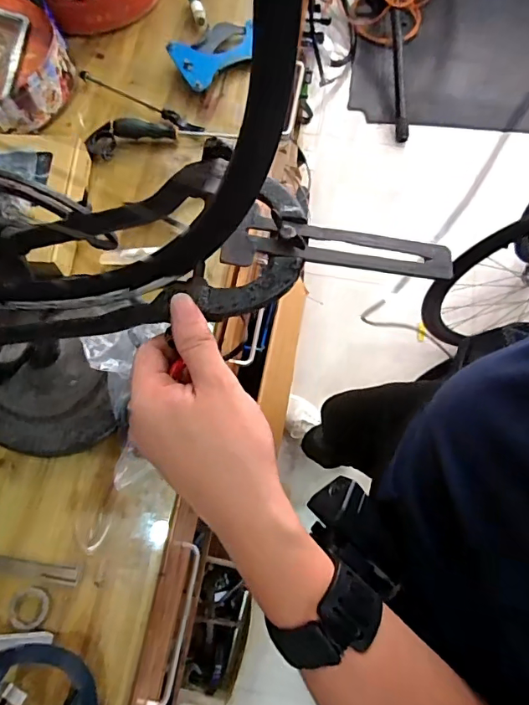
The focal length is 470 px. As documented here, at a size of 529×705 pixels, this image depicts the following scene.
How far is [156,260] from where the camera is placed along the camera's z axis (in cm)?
34.7

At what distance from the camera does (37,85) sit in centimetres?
74.4

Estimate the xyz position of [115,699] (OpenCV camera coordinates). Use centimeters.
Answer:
(-16.8, 39.3, 53.5)

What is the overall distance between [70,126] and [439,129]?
1549mm

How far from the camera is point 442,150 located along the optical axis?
1.85 metres

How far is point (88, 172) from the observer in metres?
0.75

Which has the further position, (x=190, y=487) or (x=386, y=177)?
(x=386, y=177)

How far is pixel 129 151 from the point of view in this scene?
781mm

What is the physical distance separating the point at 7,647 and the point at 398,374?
3.876ft

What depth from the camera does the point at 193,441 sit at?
0.25m

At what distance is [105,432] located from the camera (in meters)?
0.61

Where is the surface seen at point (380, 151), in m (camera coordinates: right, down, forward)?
(0.446, -0.774, 1.817)

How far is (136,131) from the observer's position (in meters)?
0.78

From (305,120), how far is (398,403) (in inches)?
55.69

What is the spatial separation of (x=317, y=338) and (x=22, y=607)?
1.03 metres

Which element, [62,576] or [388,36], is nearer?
[62,576]

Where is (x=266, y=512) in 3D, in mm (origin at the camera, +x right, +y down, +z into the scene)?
(1, 83, 246)

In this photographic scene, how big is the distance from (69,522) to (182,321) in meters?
0.45

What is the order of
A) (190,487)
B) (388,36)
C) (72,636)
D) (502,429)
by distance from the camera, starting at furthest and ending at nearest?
(388,36) > (72,636) > (502,429) > (190,487)

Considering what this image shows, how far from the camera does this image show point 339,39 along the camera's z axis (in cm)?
206.6

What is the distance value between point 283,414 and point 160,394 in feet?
3.77

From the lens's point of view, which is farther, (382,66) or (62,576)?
(382,66)

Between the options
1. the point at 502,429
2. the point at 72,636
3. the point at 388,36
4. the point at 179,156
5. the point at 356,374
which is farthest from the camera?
the point at 388,36
